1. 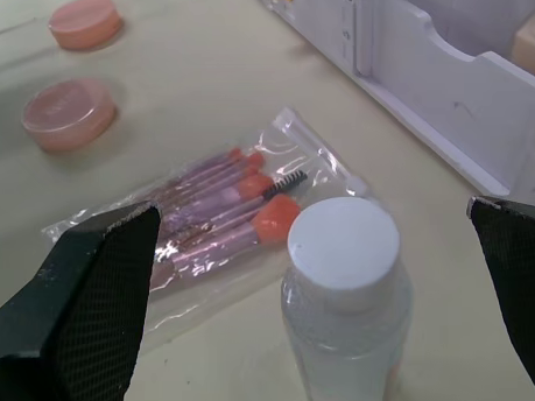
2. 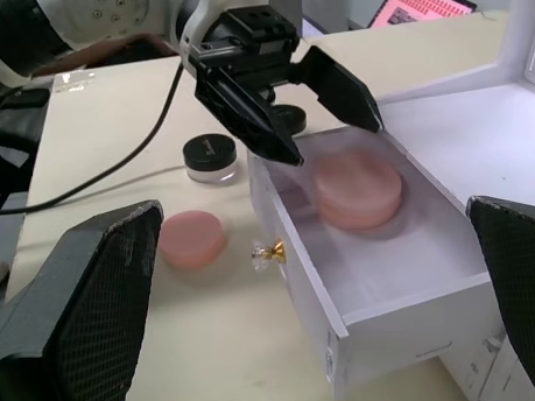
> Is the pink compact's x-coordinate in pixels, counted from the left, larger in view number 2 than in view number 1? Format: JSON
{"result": "yes"}
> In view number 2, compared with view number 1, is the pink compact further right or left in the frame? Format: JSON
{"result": "right"}
